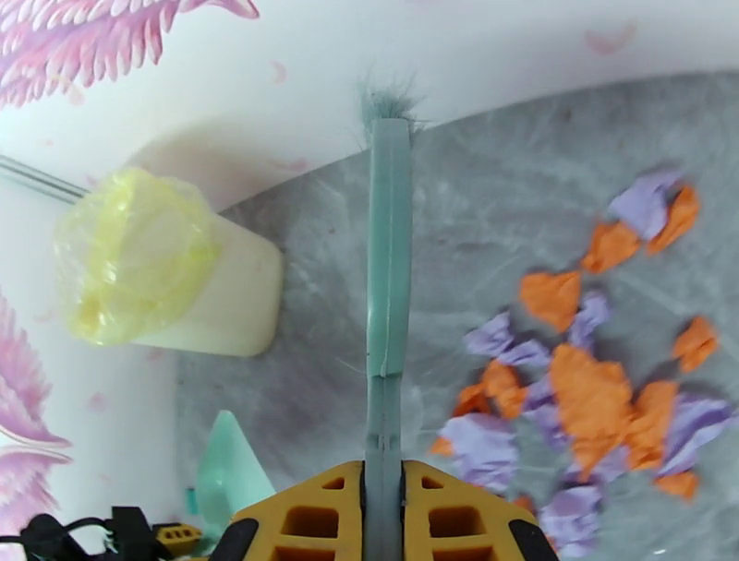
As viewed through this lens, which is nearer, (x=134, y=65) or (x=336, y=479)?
(x=336, y=479)

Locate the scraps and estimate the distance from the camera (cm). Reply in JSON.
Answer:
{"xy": [591, 387], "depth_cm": 28.2}

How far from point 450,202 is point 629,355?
261 millimetres

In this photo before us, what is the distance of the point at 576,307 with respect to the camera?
13.16 inches

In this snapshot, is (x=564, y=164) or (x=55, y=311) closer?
(x=564, y=164)

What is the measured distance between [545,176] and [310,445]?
0.431m

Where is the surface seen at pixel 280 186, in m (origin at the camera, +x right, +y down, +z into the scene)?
(-0.169, -0.160, 0.637)

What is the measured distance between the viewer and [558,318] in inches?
13.46

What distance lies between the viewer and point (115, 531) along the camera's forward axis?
0.214 meters

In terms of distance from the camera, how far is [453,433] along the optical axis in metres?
0.373

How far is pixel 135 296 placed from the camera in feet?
1.169

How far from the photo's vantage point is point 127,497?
598 millimetres

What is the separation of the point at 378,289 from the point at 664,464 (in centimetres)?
34.4

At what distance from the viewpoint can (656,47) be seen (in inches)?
10.77

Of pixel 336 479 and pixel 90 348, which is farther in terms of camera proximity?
pixel 90 348

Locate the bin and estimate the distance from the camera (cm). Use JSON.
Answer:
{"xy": [158, 268], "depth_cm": 38.0}

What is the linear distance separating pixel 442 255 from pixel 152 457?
0.754 metres

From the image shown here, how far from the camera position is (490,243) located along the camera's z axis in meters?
0.402

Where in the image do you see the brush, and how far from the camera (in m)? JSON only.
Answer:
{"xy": [388, 277], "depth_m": 0.083}

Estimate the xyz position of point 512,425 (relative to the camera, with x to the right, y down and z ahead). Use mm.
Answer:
(127, 139, 342)
